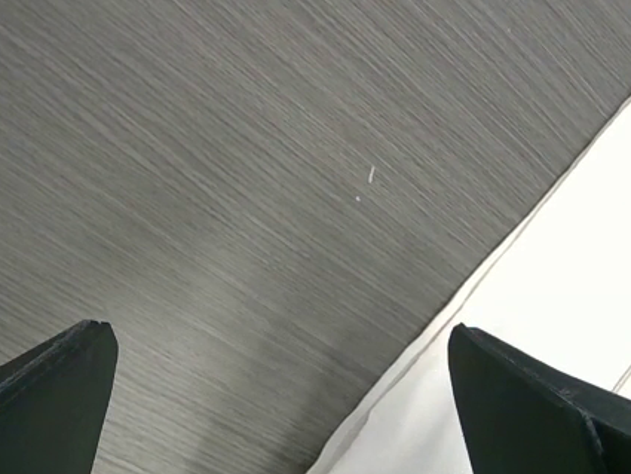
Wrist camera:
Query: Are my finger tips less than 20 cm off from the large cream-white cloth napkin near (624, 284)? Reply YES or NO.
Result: NO.
